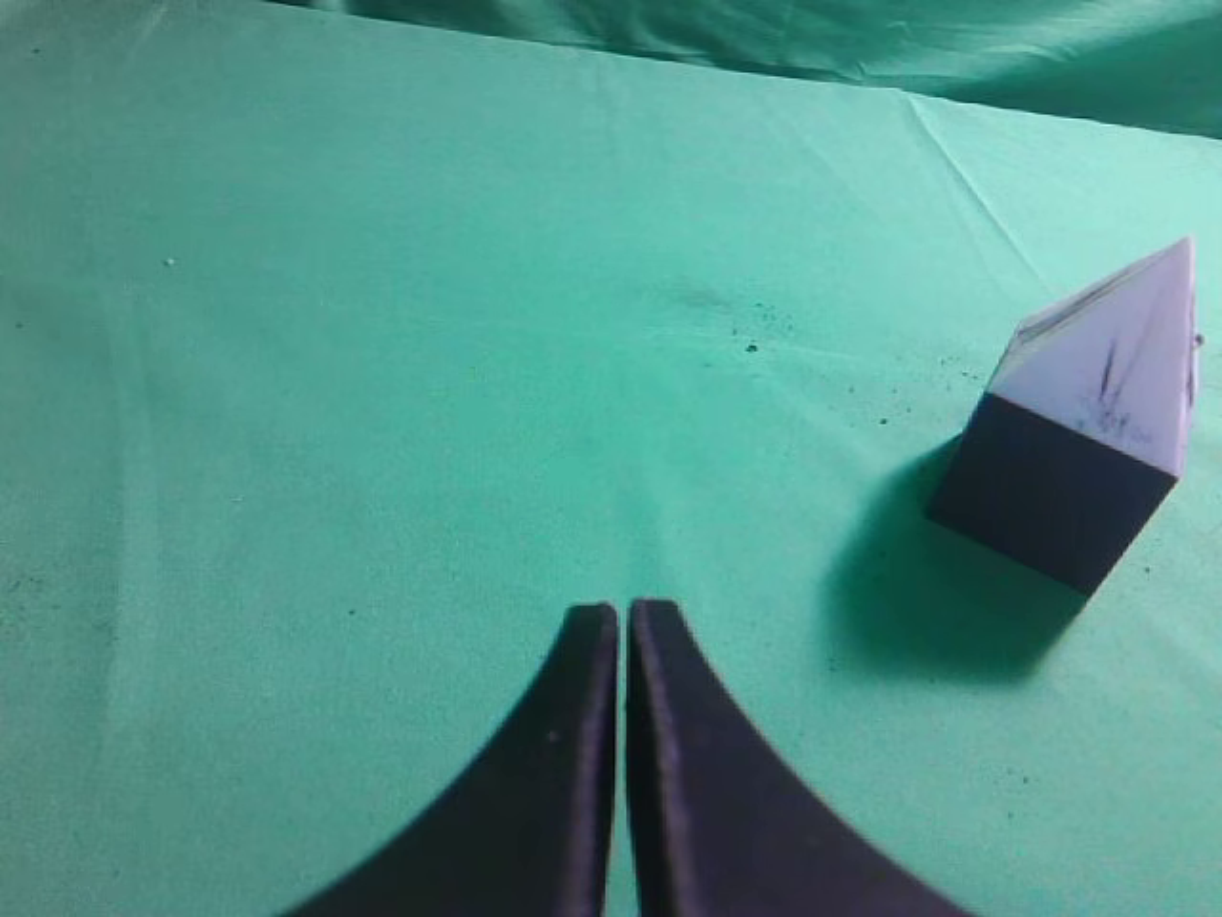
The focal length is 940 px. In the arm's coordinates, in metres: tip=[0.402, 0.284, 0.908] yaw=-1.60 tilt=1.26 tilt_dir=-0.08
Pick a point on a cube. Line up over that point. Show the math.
Cube: pixel (1049, 490)
Where the gripper would land: below the picture
Offset right in the picture: about 0.160 m
Offset up in the picture: about 0.161 m
Picture right, in the arm's axes = (cos(yaw), sin(yaw)) = (cos(-1.60), sin(-1.60)) = (-0.029, -1.000)
Picture up, in the arm's axes = (-sin(yaw), cos(yaw)) = (1.000, -0.029)
Move = offset right * picture right + offset up * picture up = 0.160 * (-0.029, -1.000) + 0.161 * (1.000, -0.029) = (0.156, -0.165) m
Target = tip + move = (0.402, 0.284) + (0.156, -0.165) = (0.558, 0.119) m
Length of the move = sqrt(0.156^2 + (-0.165)^2) = 0.227 m
Lined up already (within 0.02 m)? 0.227 >= 0.02, so no
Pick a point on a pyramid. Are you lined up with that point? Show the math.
Pyramid: pixel (1117, 365)
Where the gripper would land: below the picture
Offset right in the picture: about 0.178 m
Offset up in the picture: about 0.186 m
Picture right, in the arm's axes = (cos(yaw), sin(yaw)) = (cos(-1.60), sin(-1.60)) = (-0.029, -1.000)
Picture up, in the arm's axes = (-sin(yaw), cos(yaw)) = (1.000, -0.029)
Move = offset right * picture right + offset up * picture up = 0.178 * (-0.029, -1.000) + 0.186 * (1.000, -0.029) = (0.181, -0.183) m
Target = tip + move = (0.402, 0.284) + (0.181, -0.183) = (0.583, 0.101) m
Length of the move = sqrt(0.181^2 + (-0.183)^2) = 0.257 m
Lined up (within 0.02 m)? 0.257 >= 0.02, so no
